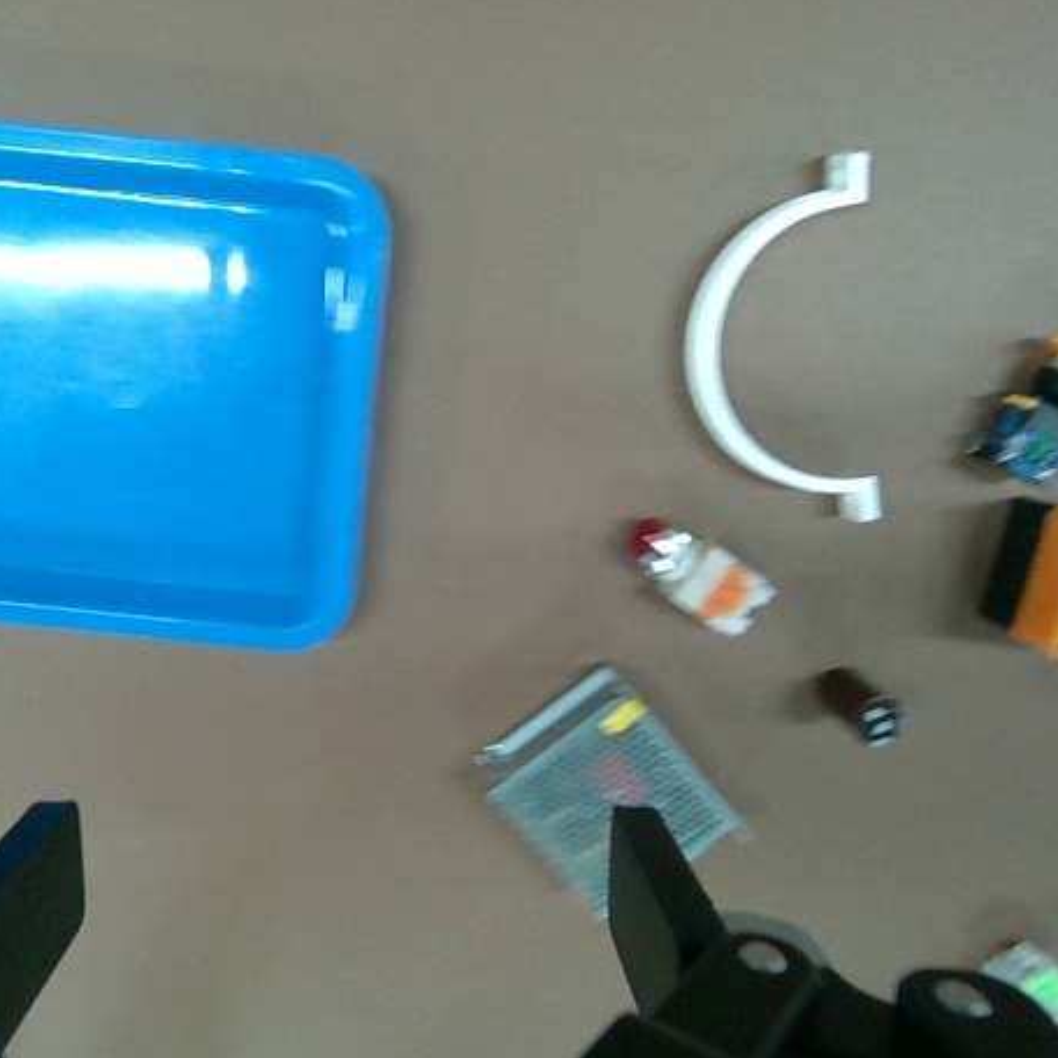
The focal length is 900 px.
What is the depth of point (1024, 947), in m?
0.580
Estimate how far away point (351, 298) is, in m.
0.475
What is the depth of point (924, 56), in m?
0.471
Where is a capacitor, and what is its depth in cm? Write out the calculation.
Pixel: (857, 704)
Edges: (824, 672), (897, 736)
Apparent span = √((897 − 824)² + (736 − 672)²) = 97 px
True span ≈ 5.3 cm
Depth = focal length × true span ÷ apparent span = 900 × 5.3 ÷ 97 = 49.2 cm
